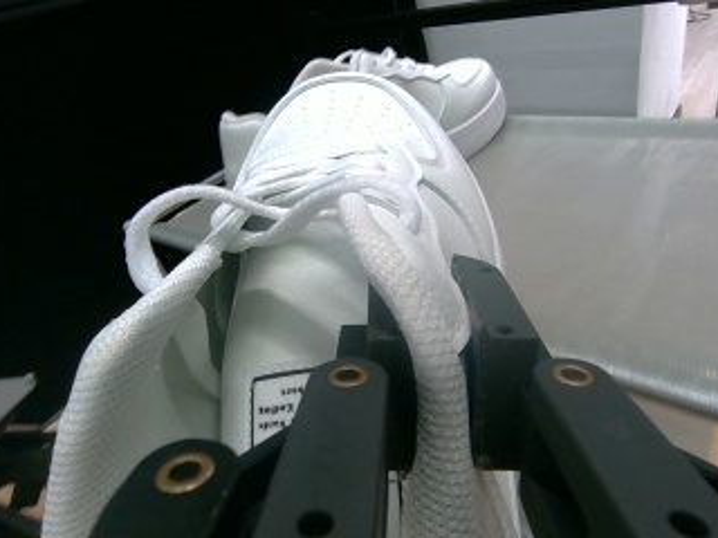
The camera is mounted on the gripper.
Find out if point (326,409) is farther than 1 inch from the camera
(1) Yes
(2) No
1
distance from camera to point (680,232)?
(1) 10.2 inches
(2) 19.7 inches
1
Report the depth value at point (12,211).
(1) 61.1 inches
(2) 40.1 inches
2
